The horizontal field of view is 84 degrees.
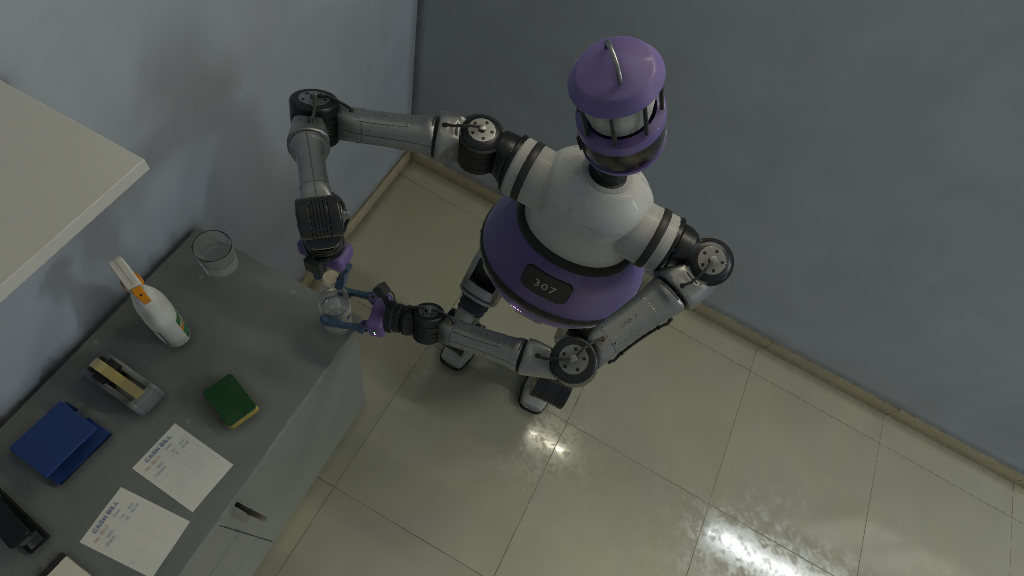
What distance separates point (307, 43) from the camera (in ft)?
4.648

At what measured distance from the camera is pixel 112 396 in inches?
45.57

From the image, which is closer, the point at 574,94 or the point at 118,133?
the point at 574,94

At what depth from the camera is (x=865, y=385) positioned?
236.9cm

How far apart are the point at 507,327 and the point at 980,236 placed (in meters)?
1.524

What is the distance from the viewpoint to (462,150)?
115.1cm

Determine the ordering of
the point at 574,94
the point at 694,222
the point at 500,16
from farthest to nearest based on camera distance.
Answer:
the point at 694,222, the point at 500,16, the point at 574,94

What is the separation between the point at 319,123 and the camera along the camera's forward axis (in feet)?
3.532

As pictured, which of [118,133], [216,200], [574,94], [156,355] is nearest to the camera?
[574,94]

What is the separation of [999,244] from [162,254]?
2.191m

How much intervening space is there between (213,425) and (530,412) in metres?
1.192

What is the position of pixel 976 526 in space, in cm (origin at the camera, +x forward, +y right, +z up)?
(229.6, 185.8, -95.4)

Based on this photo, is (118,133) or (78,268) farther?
(78,268)

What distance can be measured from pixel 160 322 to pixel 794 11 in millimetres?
1574

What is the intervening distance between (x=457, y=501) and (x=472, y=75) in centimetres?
147.1

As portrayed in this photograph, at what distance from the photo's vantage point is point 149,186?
1.161m

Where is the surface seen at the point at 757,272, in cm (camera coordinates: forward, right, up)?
(213.6, 91.3, 5.8)

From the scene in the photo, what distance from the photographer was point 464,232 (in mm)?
2434

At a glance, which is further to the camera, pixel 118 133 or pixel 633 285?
pixel 633 285

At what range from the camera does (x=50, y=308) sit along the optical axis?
1.082 meters

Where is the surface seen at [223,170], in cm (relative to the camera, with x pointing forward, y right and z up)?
(136.0, -68.4, 27.8)

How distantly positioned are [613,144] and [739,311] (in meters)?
1.670

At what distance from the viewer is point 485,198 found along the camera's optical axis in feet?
8.255
